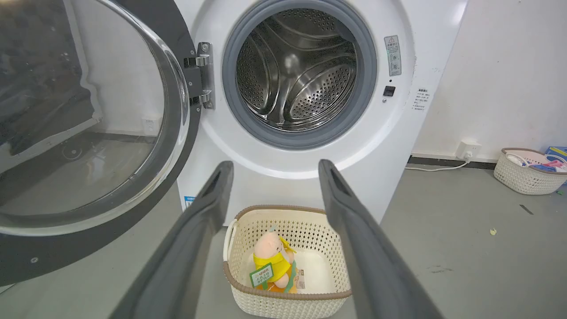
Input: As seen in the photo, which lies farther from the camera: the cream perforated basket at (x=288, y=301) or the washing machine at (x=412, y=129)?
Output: The washing machine is further away.
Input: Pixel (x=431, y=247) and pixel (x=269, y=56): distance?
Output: Roughly 85.9 centimetres.
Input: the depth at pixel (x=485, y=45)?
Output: I'd say 88.4 centimetres.
